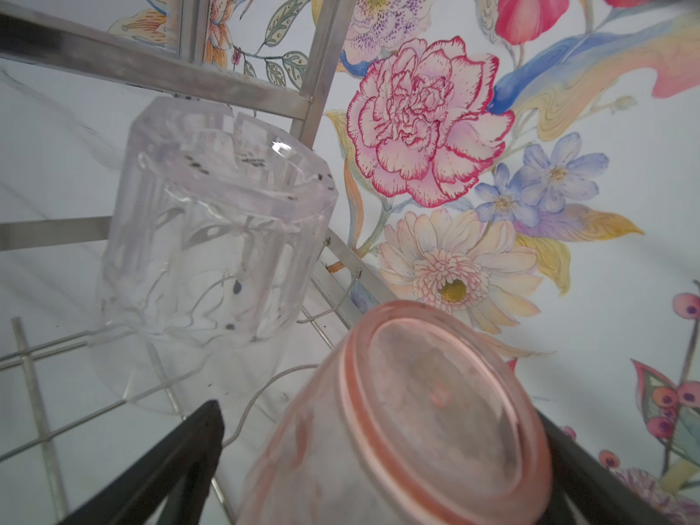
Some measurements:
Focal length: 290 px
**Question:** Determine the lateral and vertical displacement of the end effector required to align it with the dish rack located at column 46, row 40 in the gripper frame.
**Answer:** The gripper should go 9.6 centimetres to the left and 10.0 centimetres up.

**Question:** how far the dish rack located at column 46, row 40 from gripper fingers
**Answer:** The dish rack located at column 46, row 40 is 14.7 centimetres away.

